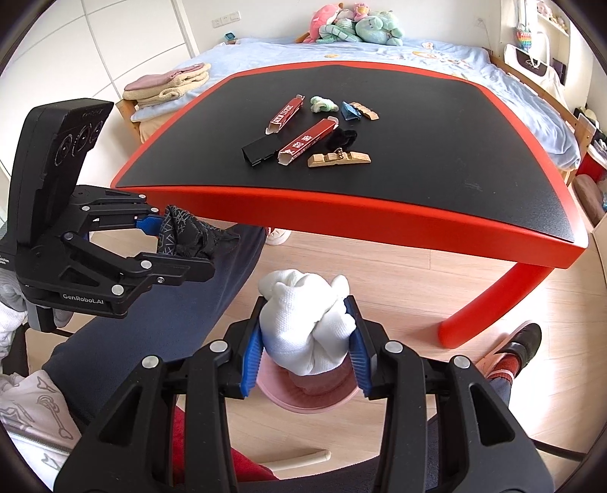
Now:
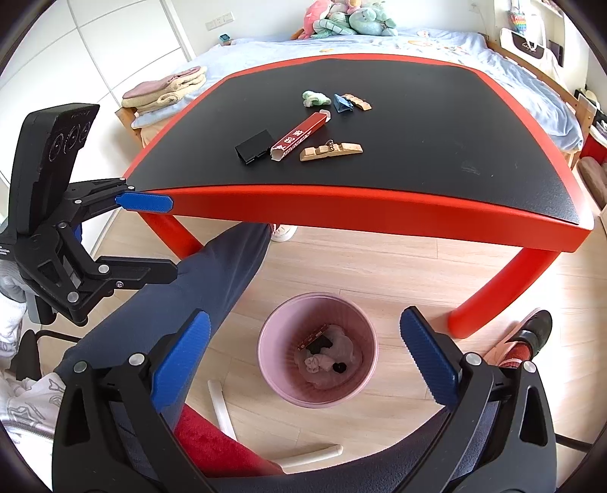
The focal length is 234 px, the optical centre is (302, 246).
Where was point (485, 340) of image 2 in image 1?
[474, 351]
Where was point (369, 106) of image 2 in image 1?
[376, 116]
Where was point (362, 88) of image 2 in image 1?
[369, 97]
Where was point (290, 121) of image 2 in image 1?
[296, 126]
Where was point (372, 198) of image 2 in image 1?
[379, 209]
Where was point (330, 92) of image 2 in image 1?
[338, 99]
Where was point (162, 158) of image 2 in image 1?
[163, 154]
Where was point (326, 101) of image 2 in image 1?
[334, 107]
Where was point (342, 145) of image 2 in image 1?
[350, 154]
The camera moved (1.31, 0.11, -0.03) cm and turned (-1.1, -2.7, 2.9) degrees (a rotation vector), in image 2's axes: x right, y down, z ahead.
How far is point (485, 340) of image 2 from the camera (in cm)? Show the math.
Same point in image 1: (474, 351)
Lens distortion: too large to triangulate
Depth by eye ~ 44.8 cm
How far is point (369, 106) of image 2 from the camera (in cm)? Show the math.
Same point in image 1: (376, 116)
Lens distortion: too large to triangulate
Depth by eye ~ 24.9 cm
